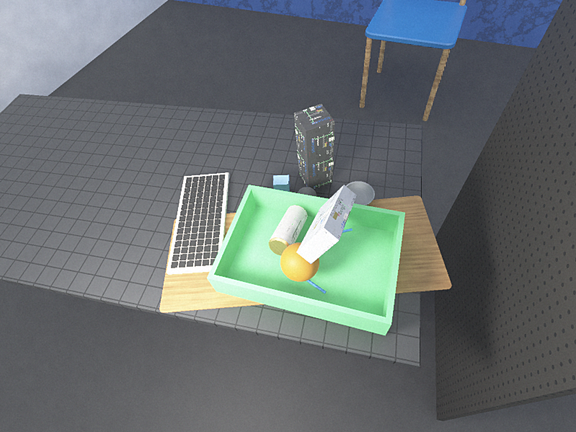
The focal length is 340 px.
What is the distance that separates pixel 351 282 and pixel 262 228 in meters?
0.26

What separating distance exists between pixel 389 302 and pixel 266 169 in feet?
1.68

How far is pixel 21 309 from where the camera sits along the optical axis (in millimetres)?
1517

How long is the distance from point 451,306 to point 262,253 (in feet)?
2.43

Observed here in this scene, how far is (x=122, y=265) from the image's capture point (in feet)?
2.75

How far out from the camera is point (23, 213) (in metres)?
0.96

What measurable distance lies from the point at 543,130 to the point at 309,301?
0.61 metres

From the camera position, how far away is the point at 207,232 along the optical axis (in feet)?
2.78

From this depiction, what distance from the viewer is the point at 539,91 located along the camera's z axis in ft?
2.46

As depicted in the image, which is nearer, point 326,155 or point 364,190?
point 326,155

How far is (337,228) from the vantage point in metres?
0.63

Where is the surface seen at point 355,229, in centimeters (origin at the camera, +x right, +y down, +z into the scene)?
(16.5, 3.4, 83.1)

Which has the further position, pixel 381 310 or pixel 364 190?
pixel 364 190

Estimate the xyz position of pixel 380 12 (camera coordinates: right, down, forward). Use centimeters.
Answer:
(49.8, -108.8, 180.7)

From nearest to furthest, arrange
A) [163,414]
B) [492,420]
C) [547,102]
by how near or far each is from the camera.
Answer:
[547,102] < [492,420] < [163,414]

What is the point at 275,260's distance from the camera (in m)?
0.80

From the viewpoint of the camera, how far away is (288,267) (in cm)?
68.5
